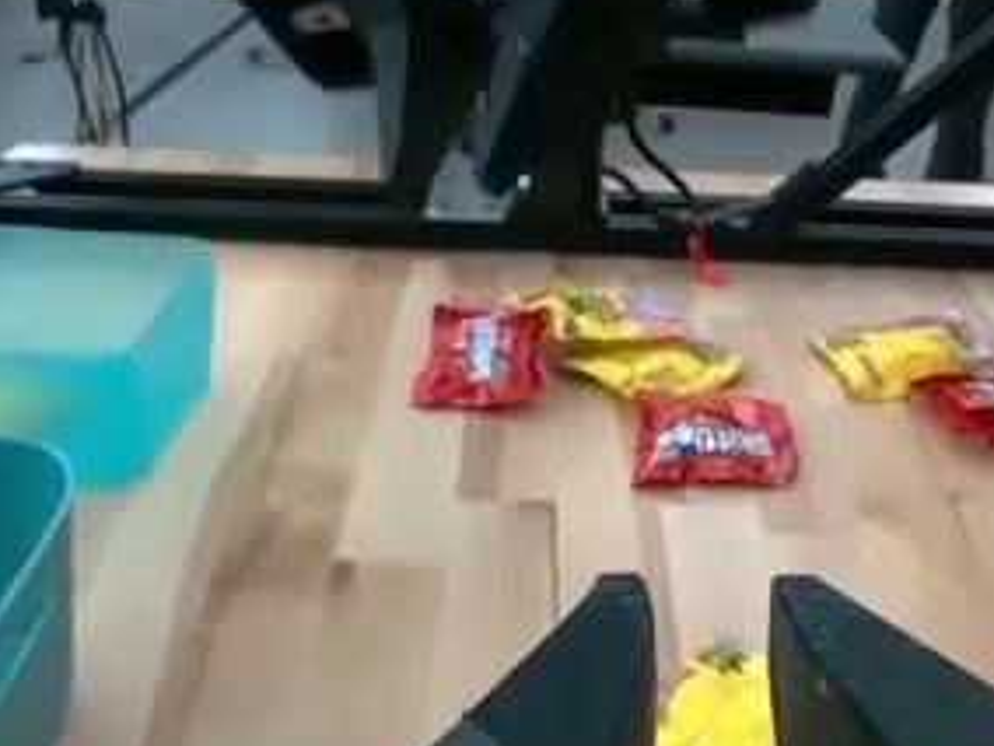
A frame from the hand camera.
Prompt: Along the camera's depth axis, is the yellow packet located at (x=715, y=730) farther or closer than the red candy packet located at (x=481, y=365)?
Response: closer

Prompt: For the yellow packet located at (x=715, y=730), the stationary target, which direction must the red candy packet located at (x=481, y=365) be moved horizontally in the image?
Response: right

Prompt: In terms of width, is the red candy packet located at (x=481, y=365) larger than 100 mm?
Response: no

